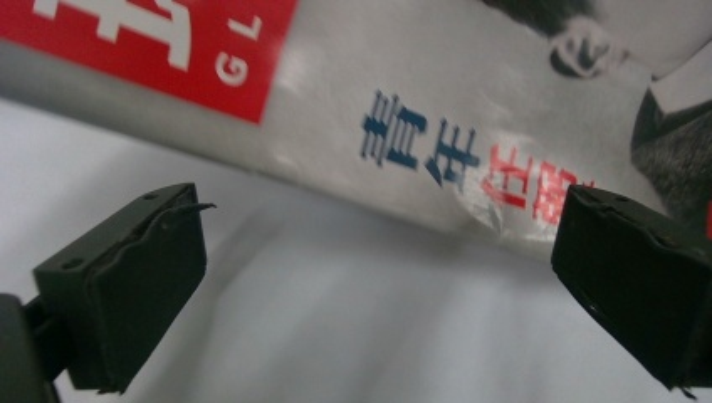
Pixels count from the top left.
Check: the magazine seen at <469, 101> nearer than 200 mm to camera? Yes.
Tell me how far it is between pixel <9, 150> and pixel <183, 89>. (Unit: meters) About 0.083 m.
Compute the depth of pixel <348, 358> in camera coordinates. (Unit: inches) About 4.3 in.
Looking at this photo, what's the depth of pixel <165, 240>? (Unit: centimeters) About 7.2 cm.
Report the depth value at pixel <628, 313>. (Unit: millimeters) About 69 mm.
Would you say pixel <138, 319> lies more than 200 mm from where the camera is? No.
